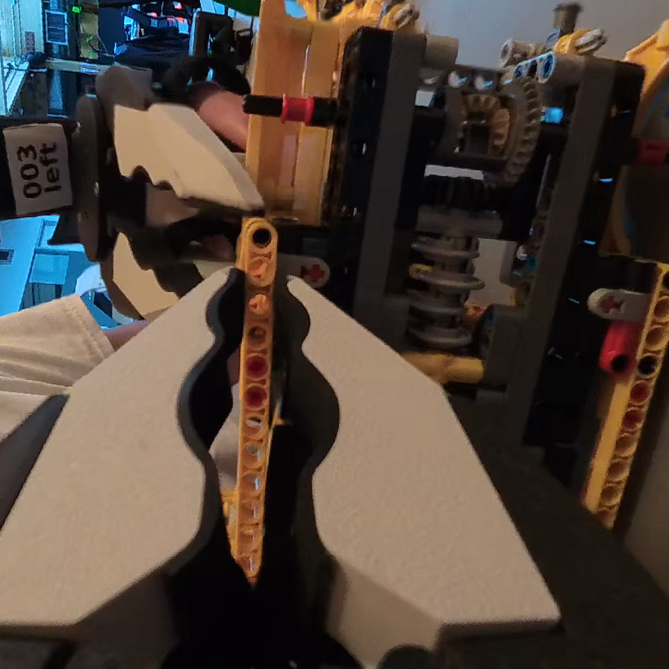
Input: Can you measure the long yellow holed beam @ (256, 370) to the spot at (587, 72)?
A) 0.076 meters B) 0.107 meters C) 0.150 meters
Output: B
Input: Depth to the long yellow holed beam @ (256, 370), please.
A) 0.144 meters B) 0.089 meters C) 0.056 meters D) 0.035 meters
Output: A
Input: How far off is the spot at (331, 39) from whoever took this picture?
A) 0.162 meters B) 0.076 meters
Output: A
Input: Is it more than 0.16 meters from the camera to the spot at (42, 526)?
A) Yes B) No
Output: B
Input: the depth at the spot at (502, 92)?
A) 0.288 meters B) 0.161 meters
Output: B
